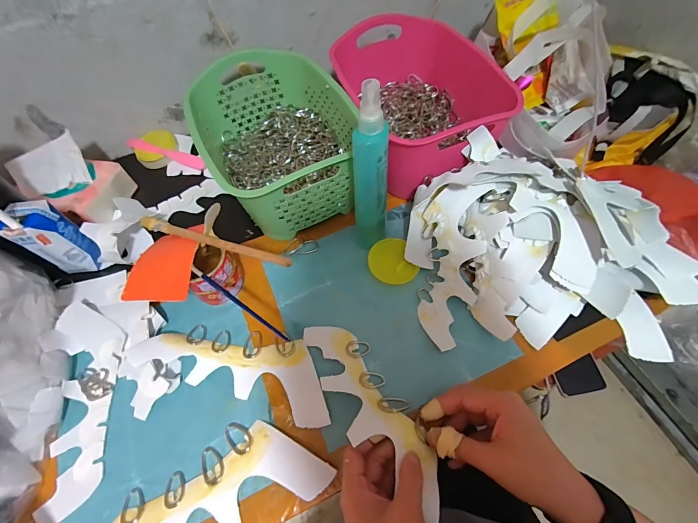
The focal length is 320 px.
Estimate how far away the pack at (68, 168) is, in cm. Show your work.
Edges: (15, 157), (110, 221)
Actual size ≈ 16.5 cm
Apparent size = sqrt((110 - 15)^2 + (221 - 157)^2) = 115 px
Depth = focal length * actual size / apparent size = 320 * 16.5 / 115 = 45.9 cm
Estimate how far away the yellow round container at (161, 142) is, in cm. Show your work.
Edges: (133, 149), (179, 149)
Actual size ≈ 7.8 cm
Apparent size = 179 - 133 = 46 px
Depth = focal length * actual size / apparent size = 320 * 7.8 / 46 = 54.3 cm
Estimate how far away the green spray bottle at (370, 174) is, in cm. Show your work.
Edges: (371, 78), (370, 248)
Actual size ≈ 18.4 cm
Apparent size = sqrt((371 - 370)^2 + (248 - 78)^2) = 170 px
Depth = focal length * actual size / apparent size = 320 * 18.4 / 170 = 34.6 cm
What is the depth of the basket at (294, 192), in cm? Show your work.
Edges: (272, 50), (272, 238)
Actual size ≈ 27.3 cm
Apparent size = 238 - 50 = 188 px
Depth = focal length * actual size / apparent size = 320 * 27.3 / 188 = 46.5 cm
